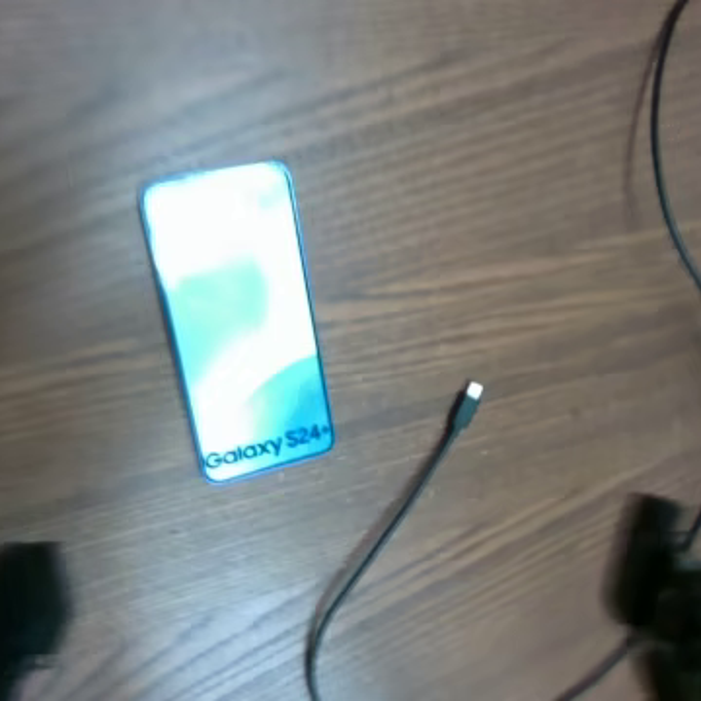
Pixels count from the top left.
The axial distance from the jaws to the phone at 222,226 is 25 cm.
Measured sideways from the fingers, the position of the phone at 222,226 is 5 cm left.
